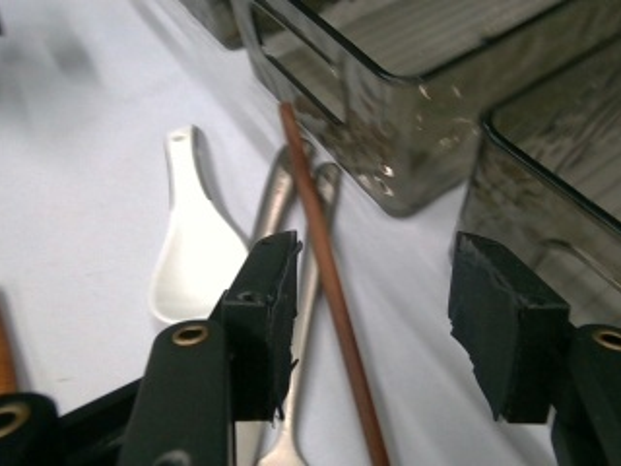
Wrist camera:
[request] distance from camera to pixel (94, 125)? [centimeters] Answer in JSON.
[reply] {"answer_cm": 26.6}
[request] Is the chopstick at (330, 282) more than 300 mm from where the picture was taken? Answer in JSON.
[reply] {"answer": false}
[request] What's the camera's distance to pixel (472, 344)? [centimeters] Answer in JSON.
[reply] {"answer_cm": 8.6}
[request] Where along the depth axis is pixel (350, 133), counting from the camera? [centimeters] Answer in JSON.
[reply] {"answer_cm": 18.2}
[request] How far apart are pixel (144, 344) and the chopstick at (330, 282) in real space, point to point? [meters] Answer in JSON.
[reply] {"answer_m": 0.081}
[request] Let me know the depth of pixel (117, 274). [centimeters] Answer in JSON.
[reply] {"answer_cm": 20.0}
